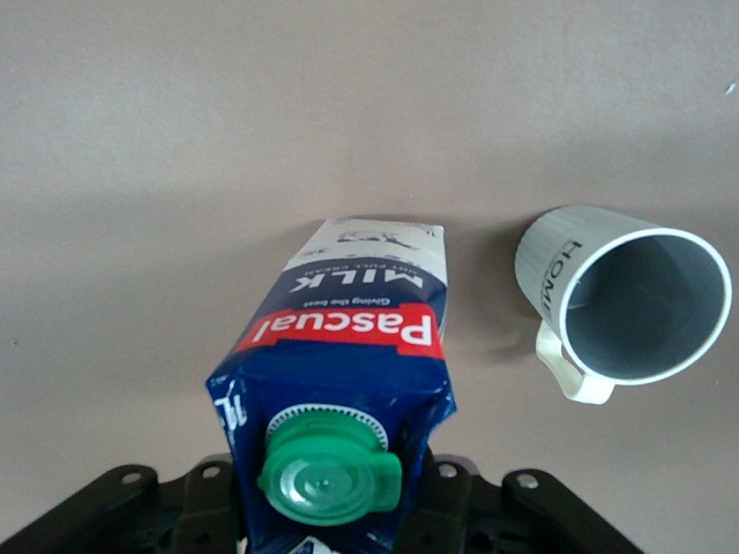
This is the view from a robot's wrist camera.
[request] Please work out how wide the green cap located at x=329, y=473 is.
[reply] approximately 32 mm
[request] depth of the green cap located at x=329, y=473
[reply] approximately 102 mm
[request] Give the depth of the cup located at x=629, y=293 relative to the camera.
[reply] approximately 284 mm
